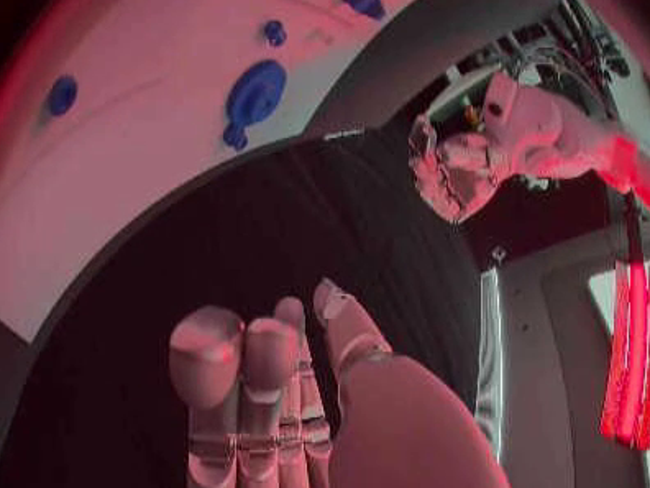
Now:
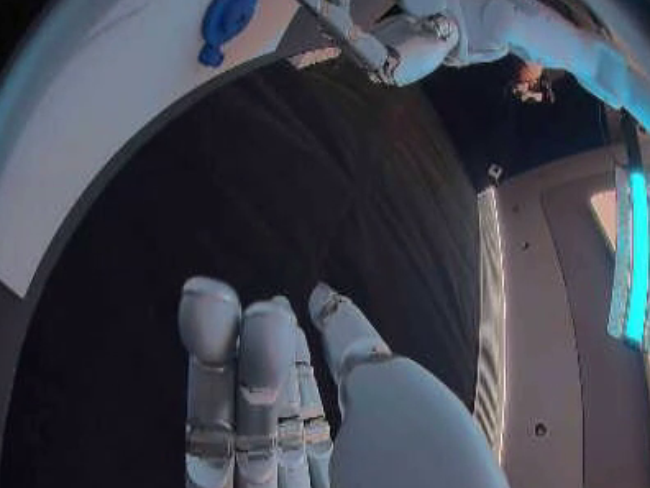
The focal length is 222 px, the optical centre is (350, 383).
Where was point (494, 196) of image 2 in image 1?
[497, 278]
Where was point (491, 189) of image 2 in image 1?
[494, 271]
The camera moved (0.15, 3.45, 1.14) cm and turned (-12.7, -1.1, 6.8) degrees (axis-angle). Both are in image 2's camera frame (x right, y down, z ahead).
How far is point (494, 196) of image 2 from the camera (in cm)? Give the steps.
In image 1: (497, 278)
Lens distortion: too large to triangulate
Depth ≈ 198.4 cm
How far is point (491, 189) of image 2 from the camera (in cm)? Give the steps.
In image 1: (494, 271)
Lens distortion: too large to triangulate
Depth ≈ 205.4 cm
